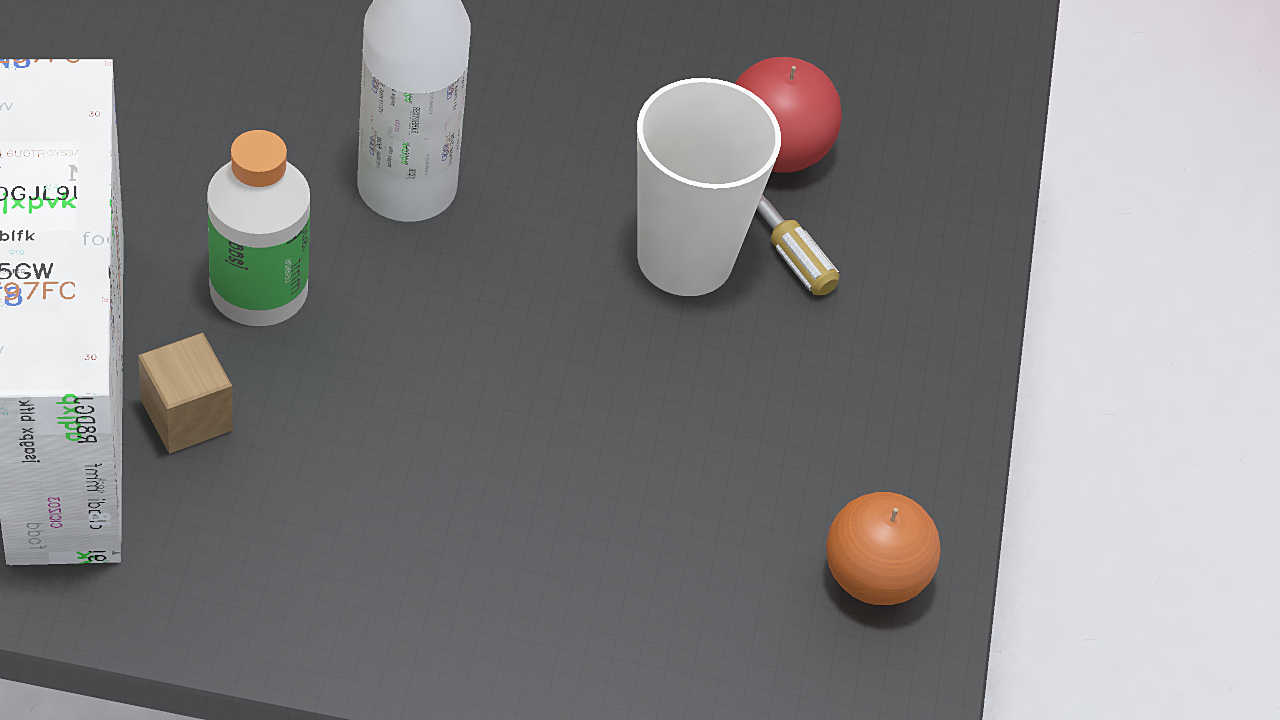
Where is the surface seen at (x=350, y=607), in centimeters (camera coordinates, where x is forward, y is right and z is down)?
(153.6, -15.6, 13.3)

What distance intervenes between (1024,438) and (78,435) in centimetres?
114.2

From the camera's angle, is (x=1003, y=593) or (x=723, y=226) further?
(x=1003, y=593)

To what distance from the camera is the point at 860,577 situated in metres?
1.54

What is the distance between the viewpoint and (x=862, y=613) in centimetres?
156.8

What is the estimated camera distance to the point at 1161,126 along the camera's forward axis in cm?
263.4

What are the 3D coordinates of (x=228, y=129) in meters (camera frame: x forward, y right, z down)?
(1.725, -0.249, -0.139)

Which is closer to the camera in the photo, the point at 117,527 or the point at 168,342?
the point at 117,527

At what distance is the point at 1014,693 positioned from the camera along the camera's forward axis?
225.6cm

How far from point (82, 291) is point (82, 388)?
6.1cm

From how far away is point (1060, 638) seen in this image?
2291 millimetres

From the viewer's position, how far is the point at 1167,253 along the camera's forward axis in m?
2.54

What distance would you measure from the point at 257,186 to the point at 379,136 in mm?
108

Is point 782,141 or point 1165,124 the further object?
point 1165,124

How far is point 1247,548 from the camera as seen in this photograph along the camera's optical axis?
236.3cm

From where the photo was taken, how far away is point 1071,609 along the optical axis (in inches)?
90.88

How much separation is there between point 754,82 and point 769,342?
6.36 inches
